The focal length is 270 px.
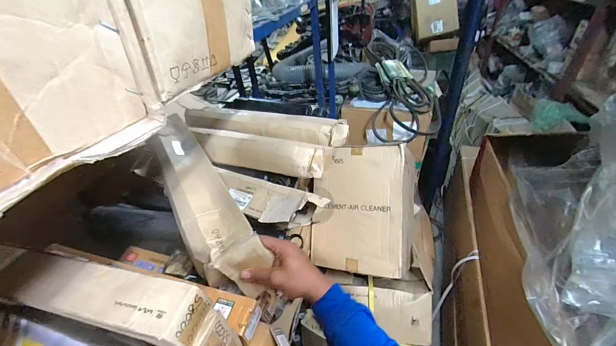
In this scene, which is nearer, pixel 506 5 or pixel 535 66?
pixel 535 66

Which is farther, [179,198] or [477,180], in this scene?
[477,180]

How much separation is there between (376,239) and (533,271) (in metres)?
0.41

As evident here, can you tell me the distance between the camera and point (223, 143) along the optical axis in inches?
31.60

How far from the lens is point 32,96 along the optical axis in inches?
6.54

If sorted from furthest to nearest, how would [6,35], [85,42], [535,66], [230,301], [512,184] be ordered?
1. [535,66]
2. [512,184]
3. [230,301]
4. [85,42]
5. [6,35]

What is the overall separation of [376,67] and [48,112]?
1315mm

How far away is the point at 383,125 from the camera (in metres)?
1.25

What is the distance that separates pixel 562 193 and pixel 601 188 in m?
0.13

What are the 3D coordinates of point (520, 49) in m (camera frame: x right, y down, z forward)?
(1.487, -0.868, 1.877)

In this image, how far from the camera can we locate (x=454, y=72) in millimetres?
1331

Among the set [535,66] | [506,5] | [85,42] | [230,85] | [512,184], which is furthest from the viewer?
[506,5]

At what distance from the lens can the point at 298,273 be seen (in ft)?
1.36

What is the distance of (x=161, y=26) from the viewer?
0.788 ft

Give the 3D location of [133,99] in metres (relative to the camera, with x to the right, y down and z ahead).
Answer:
(-0.152, -0.064, 0.233)

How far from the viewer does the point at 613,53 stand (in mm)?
1199

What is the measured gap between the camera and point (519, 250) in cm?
77.1

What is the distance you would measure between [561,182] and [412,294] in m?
0.55

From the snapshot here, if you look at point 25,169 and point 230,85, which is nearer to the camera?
point 25,169

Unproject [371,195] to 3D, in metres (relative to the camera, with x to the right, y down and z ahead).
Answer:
(0.222, 0.081, 0.946)

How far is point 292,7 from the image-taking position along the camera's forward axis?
70.0cm

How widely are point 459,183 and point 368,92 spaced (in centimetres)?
70.6

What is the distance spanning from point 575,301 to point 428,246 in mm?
800
